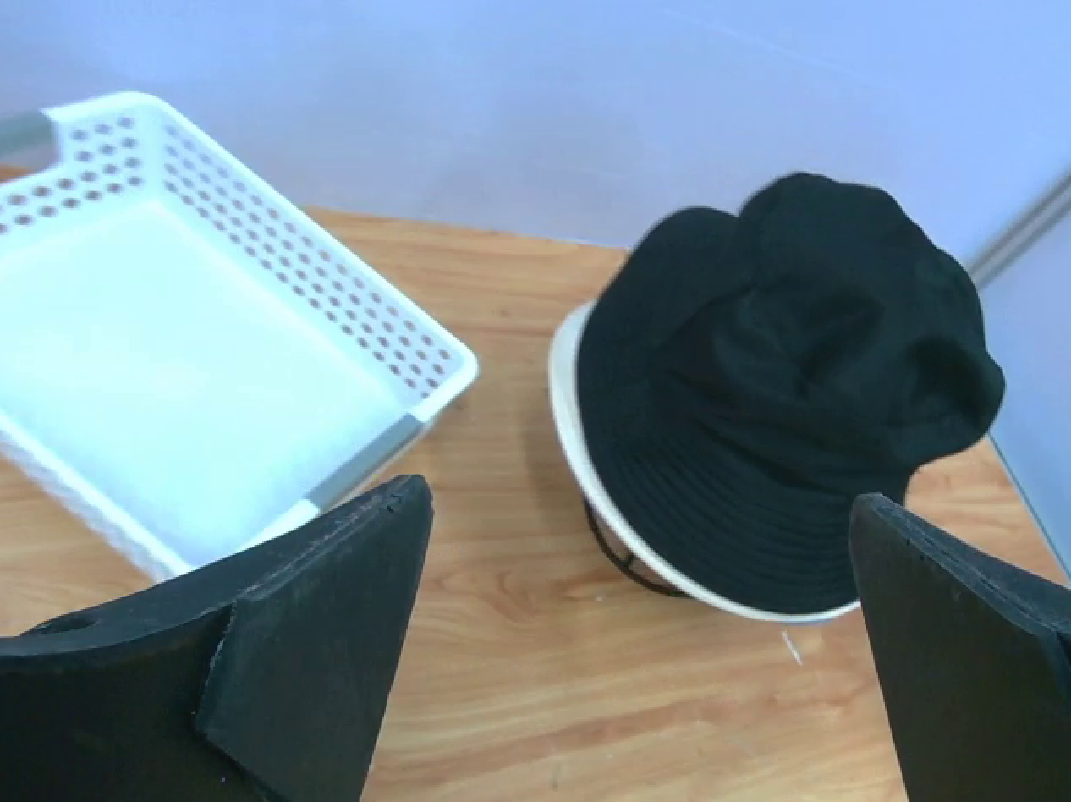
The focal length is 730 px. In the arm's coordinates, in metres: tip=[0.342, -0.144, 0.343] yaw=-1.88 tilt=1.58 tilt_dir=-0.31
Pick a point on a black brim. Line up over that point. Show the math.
Black brim: pixel (741, 528)
Where the gripper would land: below the picture
Offset right in the picture ≈ 0.123 m
Offset up in the picture ≈ 0.117 m
Picture right, in the arm's axes = (cos(yaw), sin(yaw)) = (cos(-1.88), sin(-1.88)) = (-0.304, -0.953)
Picture up, in the arm's axes = (-sin(yaw), cos(yaw)) = (0.953, -0.304)
Move = offset right × picture right + offset up × picture up = 0.123 × (-0.304, -0.953) + 0.117 × (0.953, -0.304) = (0.074, -0.153) m
New position = tip + move = (0.342, -0.144) + (0.074, -0.153) = (0.416, -0.297) m
Distance to move = √(0.074² + (-0.153)²) = 0.170 m
Lined up already (within 0.02 m)? 0.170 ≥ 0.02, so no
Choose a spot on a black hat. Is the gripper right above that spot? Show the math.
Black hat: pixel (785, 373)
Where the gripper would land: below the picture
Offset right in the picture ≈ 0.103 m
Offset up in the picture ≈ 0.150 m
Picture right, in the arm's axes = (cos(yaw), sin(yaw)) = (cos(-1.88), sin(-1.88)) = (-0.304, -0.953)
Picture up, in the arm's axes = (-sin(yaw), cos(yaw)) = (0.953, -0.304)
Move = offset right × picture right + offset up × picture up = 0.103 × (-0.304, -0.953) + 0.150 × (0.953, -0.304) = (0.112, -0.144) m
New position = tip + move = (0.342, -0.144) + (0.112, -0.144) = (0.454, -0.288) m
Distance to move = √(0.112² + (-0.144)²) = 0.182 m
Lined up (within 0.02 m)? 0.182 ≥ 0.02, so no
